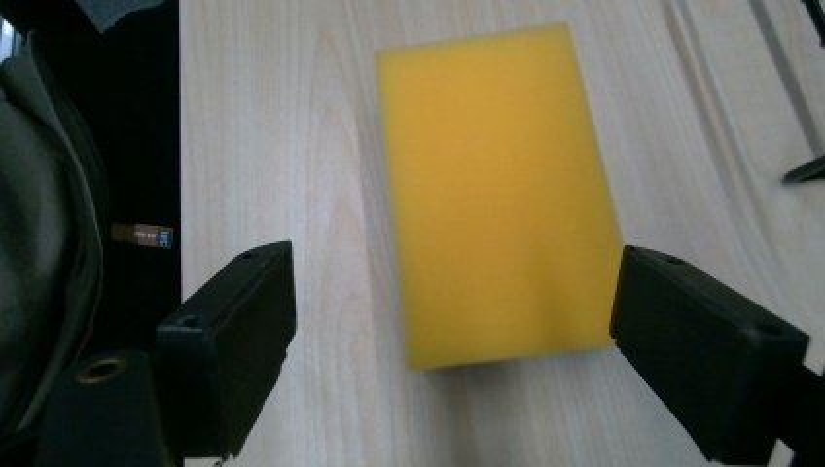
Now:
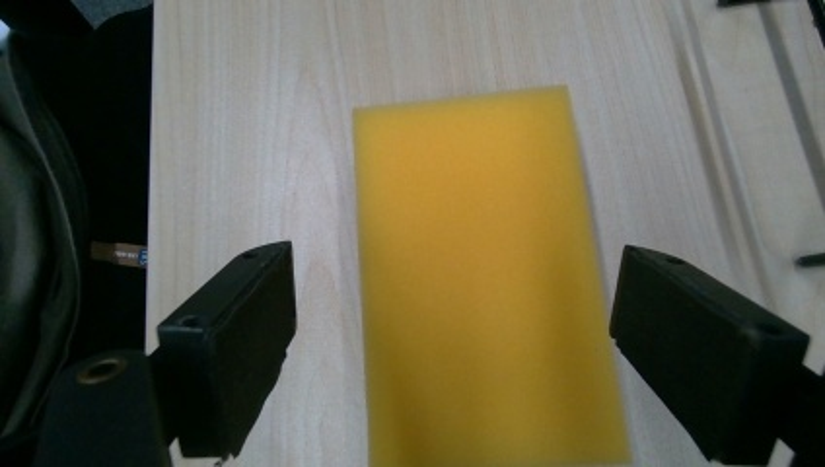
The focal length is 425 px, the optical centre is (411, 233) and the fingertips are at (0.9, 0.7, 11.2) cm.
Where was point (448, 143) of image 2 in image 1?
[463, 78]
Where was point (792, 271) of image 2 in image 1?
[780, 189]
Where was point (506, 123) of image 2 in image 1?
[515, 61]
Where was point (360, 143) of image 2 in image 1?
[382, 84]
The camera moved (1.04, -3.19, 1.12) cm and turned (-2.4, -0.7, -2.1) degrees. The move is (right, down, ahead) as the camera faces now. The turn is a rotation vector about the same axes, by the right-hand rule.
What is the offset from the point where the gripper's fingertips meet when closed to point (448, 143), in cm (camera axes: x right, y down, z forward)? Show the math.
Match in image 1: (463, 78)
Lens distortion: small
Corrected for the turn = (463, 78) rotated by (2.4, 0.7, 2.1) degrees = (475, 59)
Shift in y = 59 - 143 = -84 px
Pixels from centre = 59 - 233 = -174 px
Depth = (focal length * move down - pixels from centre * move ahead) / shift = (425 * (-3.19) - (-174) * 1.12) / (-84) = (-1355.75 - (-194.88)) / (-84) = -1160.87 / (-84) = 13.8 cm
Right of the camera = (x - centre x) * depth / focal length = (448 - 411) * 13.8 / 425 = 1.2 cm
Down from the camera = (y - centre y) * depth / focal length = (143 - 233) * 13.8 / 425 = -2.9 cm
From the fingertips = (right, down, depth) - fingertips = (1.2, -2.9, 13.8) - (0.9, 0.7, 11.2) = (0.3, -3.6, 2.6) cm
Between the fingers? no
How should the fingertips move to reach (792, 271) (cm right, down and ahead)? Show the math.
Match in image 1: (780, 189)
Lens distortion: small
Corrected for the turn = (780, 189) rotated by (2.4, 0.7, 2.1) degrees = (793, 184)
Shift in y = 184 - 271 = -87 px
Pixels from centre = 184 - 233 = -49 px
Depth = (focal length * move down - pixels from centre * move ahead) / shift = (425 * (-3.19) - (-49) * 1.12) / (-87) = (-1355.75 - (-54.88)) / (-87) = -1300.87 / (-87) = 15.0 cm
Right of the camera ~ 13.6 cm
Down from the camera ~ 1.4 cm
From the fingertips = (right, down, depth) - fingertips = (13.6, 1.4, 15.0) - (0.9, 0.7, 11.2) = (12.7, 0.7, 3.8) cm
Between the fingers? no
